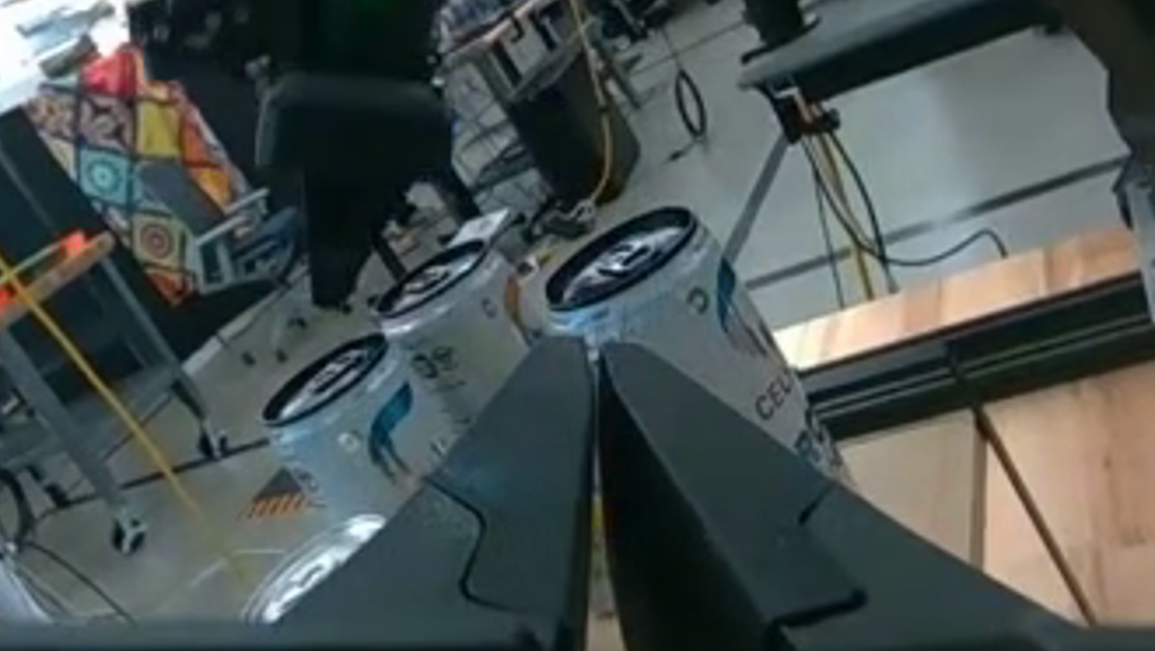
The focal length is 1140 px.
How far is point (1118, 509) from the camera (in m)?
0.565
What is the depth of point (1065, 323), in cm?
70.1
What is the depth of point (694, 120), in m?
4.809
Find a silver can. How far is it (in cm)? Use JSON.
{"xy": [358, 425], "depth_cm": 38.3}
